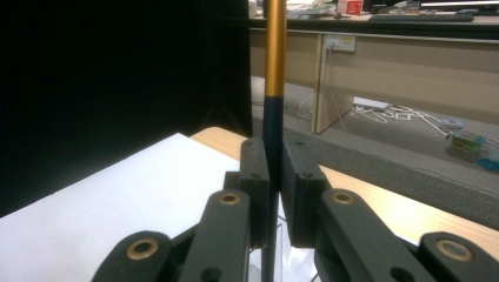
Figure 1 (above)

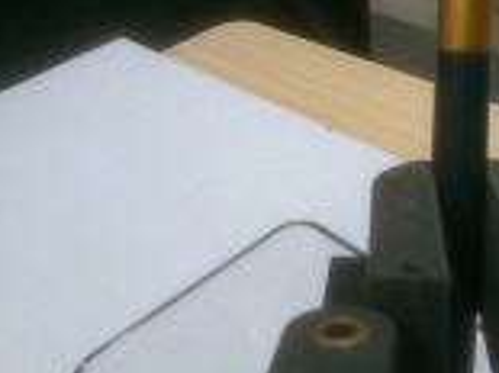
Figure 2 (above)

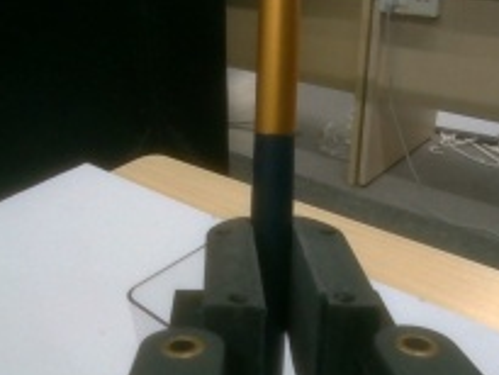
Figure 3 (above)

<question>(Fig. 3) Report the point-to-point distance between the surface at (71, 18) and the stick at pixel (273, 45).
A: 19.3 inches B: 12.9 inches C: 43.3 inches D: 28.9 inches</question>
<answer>C: 43.3 inches</answer>
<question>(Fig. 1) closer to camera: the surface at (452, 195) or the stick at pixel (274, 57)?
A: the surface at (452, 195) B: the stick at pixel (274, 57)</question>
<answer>B: the stick at pixel (274, 57)</answer>
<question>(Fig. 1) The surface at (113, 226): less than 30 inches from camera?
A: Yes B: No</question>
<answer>A: Yes</answer>
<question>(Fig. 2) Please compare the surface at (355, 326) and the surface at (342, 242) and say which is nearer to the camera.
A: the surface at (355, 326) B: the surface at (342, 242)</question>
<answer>A: the surface at (355, 326)</answer>
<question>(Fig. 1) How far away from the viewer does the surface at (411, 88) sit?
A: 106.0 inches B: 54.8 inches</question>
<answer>B: 54.8 inches</answer>
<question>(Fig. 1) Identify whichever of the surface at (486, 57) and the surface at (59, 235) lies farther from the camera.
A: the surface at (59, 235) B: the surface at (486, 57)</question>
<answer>B: the surface at (486, 57)</answer>
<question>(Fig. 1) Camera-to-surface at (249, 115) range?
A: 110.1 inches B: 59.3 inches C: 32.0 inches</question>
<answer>B: 59.3 inches</answer>
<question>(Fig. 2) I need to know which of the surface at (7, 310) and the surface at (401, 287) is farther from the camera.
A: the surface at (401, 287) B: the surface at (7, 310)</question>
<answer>B: the surface at (7, 310)</answer>
